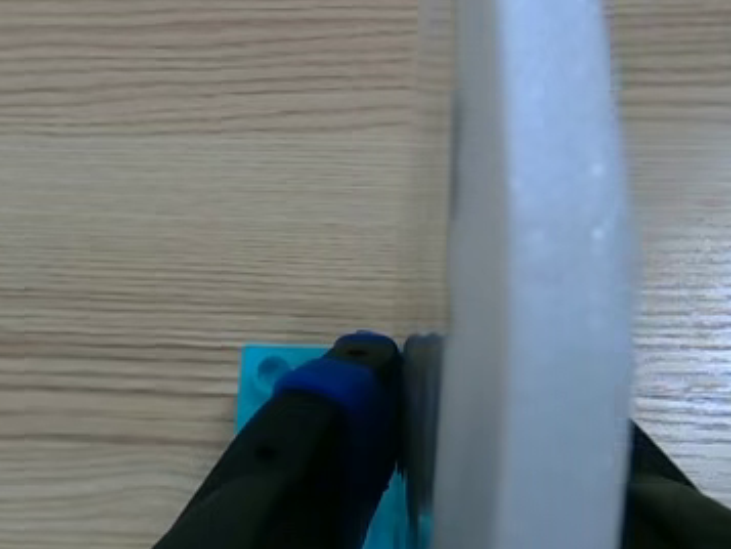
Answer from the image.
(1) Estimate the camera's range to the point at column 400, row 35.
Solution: The range from the camera to the point at column 400, row 35 is 23.5 centimeters.
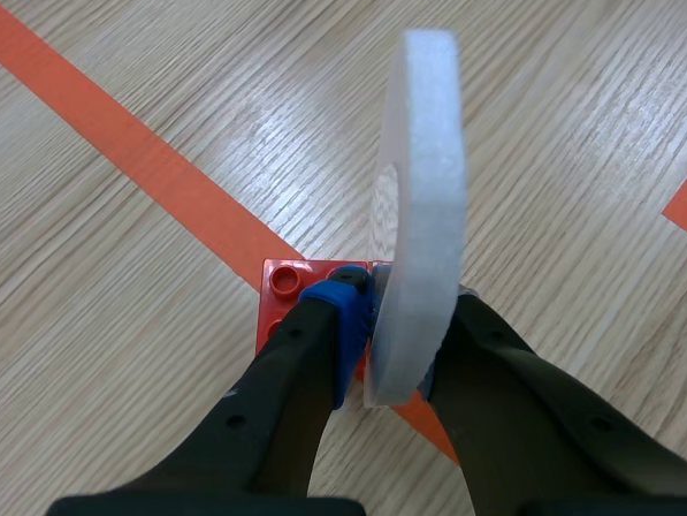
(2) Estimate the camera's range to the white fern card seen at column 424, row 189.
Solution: The range from the camera to the white fern card seen at column 424, row 189 is 8.0 centimeters.
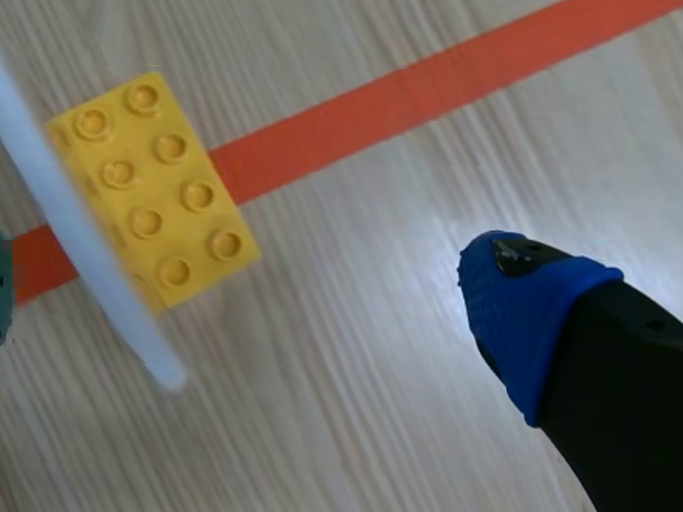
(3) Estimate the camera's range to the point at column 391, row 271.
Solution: The range from the camera to the point at column 391, row 271 is 20.3 centimeters.
